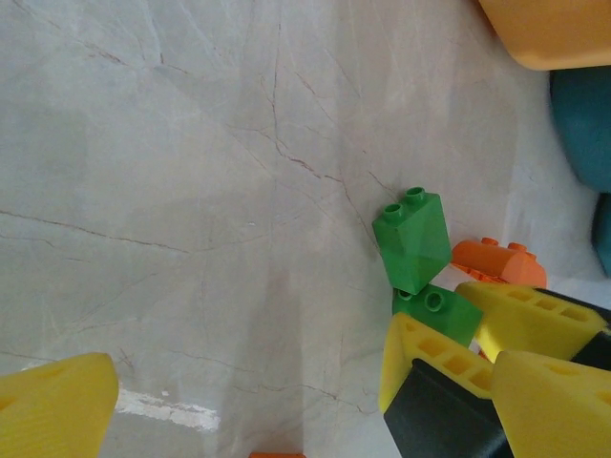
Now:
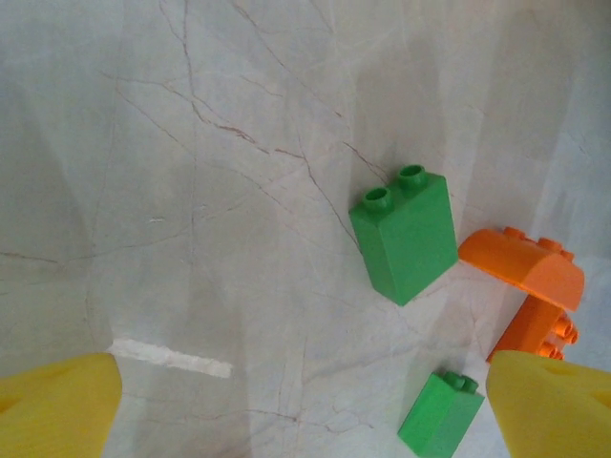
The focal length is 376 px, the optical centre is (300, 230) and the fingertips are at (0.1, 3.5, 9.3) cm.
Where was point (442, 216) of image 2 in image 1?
[439, 224]
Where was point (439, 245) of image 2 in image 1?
[438, 246]
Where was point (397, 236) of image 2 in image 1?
[410, 238]
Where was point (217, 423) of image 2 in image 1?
[280, 394]
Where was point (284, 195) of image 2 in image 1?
[329, 208]
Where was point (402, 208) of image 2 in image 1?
[411, 217]
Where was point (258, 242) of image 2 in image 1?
[312, 244]
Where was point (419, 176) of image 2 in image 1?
[421, 194]
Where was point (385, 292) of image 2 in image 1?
[400, 285]
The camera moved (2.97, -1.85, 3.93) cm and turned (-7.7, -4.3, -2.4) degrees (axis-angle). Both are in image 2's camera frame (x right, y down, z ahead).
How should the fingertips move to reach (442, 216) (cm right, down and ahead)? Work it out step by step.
In image 1: (439, 224)
Lens distortion: small
With the camera's turn undone = (439, 224) rotated by (7.7, 4.3, 2.4) degrees = (475, 179)
Disparity in y = 179 - 216 = -37 px
Pixels from centre = 179 - 230 = -51 px
Depth = (focal length * move down - pixels from centre * move ahead) / disparity = (376 * (-1.85) - (-51) * 3.93) / (-37) = (-695.6 - (-200.43)) / (-37) = -495.17 / (-37) = 13.4 cm
Right of the camera = (x - centre x) * depth / focal length = (442 - 300) * 13.4 / 376 = 5.1 cm
Down from the camera = (y - centre y) * depth / focal length = (216 - 230) * 13.4 / 376 = -0.5 cm
From the fingertips = (right, down, depth) - fingertips = (5.1, -0.5, 13.4) - (0.1, 3.5, 9.3) = (5.0, -4.0, 4.1) cm
Would the fingertips close on that exact spot? no
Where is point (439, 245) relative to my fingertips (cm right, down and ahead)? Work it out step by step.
In image 1: (438, 246)
Lens distortion: small
With the camera's turn undone = (438, 246) rotated by (7.7, 4.3, 2.4) degrees = (472, 202)
Disparity in y = 202 - 245 = -43 px
Pixels from centre = 202 - 230 = -28 px
Depth = (focal length * move down - pixels from centre * move ahead) / disparity = (376 * (-1.85) - (-28) * 3.93) / (-43) = (-695.6 - (-110.04)) / (-43) = -585.56 / (-43) = 13.6 cm
Right of the camera = (x - centre x) * depth / focal length = (439 - 300) * 13.6 / 376 = 5.0 cm
Down from the camera = (y - centre y) * depth / focal length = (245 - 230) * 13.6 / 376 = 0.5 cm
From the fingertips = (right, down, depth) - fingertips = (5.0, 0.5, 13.6) - (0.1, 3.5, 9.3) = (4.9, -3.0, 4.3) cm
Would the fingertips close on that exact spot? no
